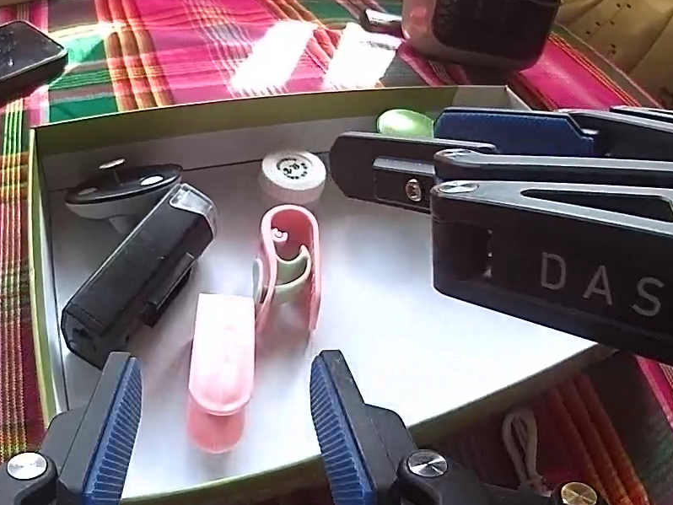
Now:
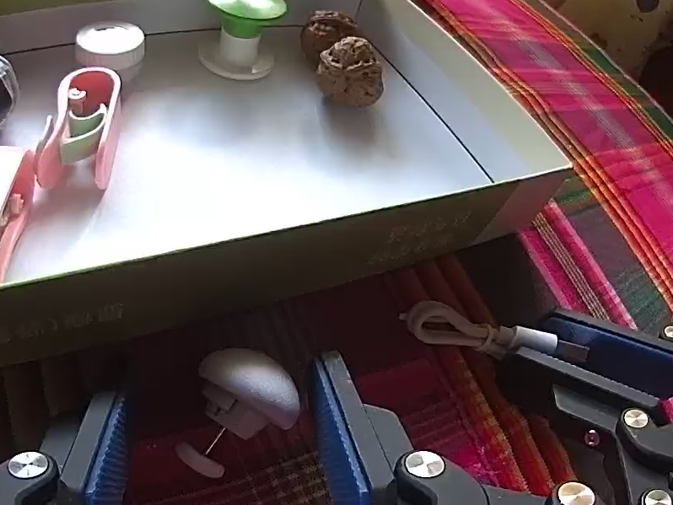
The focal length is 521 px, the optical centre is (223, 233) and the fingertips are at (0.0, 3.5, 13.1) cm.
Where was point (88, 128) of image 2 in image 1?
[297, 274]
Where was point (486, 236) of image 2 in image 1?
[609, 356]
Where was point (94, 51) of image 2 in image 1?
[283, 186]
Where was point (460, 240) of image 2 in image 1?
[593, 364]
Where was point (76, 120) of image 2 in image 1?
[283, 264]
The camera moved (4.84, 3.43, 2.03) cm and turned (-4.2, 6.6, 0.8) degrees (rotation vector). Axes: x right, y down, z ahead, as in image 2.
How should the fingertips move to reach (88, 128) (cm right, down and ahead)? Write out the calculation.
Match in image 1: (297, 274)
Lens distortion: small
With the camera's turn undone = (297, 274) rotated by (4.2, -6.6, -0.8) degrees = (237, 235)
Shift in x = 237 − 88 = 149 px
Pixels from centre = 237 − 223 = 14 px
Depth = (focal length × move right − pixels from centre × move ahead) / shift = (521 × 4.84 − 14 × 2.03) / 149 = (2521.64 − 28.42) / 149 = 2493.22 / 149 = 16.7 cm
Right of the camera ≈ -4.5 cm
Down from the camera ≈ -3.5 cm
Offset = (right, down, depth) − fingertips = (-4.5, -3.5, 16.7) − (0.0, 3.5, 13.1) = (-4.5, -7.0, 3.6) cm
Between the fingers? no
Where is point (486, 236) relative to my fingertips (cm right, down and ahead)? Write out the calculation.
Match in image 1: (609, 356)
Lens distortion: too large to triangulate
Depth by eye ≈ 16.9 cm
Right of the camera ≈ 9.4 cm
Down from the camera ≈ 0.1 cm
Offset = (right, down, depth) − fingertips = (9.4, 0.1, 16.9) − (0.0, 3.5, 13.1) = (9.4, -3.4, 3.8) cm
Between the fingers? no
